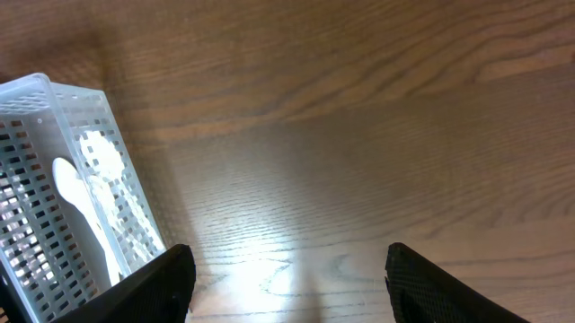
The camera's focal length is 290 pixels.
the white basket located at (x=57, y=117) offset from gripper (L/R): 20.7 cm to the left
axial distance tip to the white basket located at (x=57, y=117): 18.0 cm
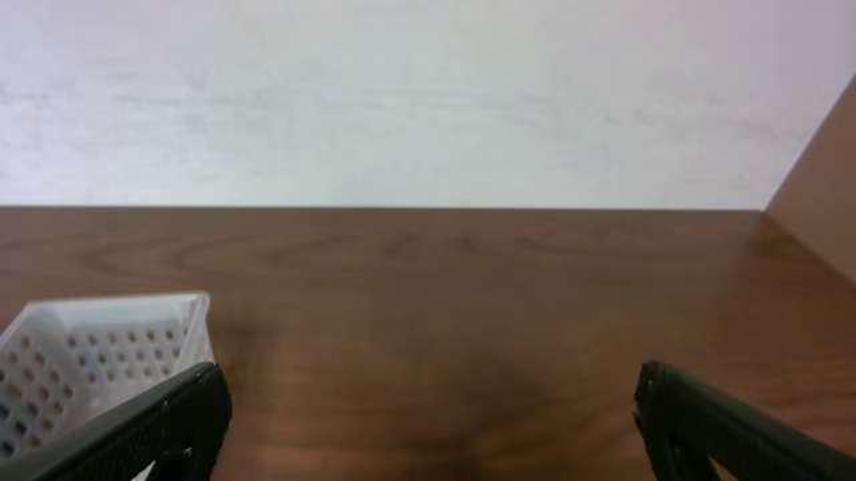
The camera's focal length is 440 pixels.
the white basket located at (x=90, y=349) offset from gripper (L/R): 25.0 cm to the left
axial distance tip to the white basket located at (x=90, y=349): 18.3 cm
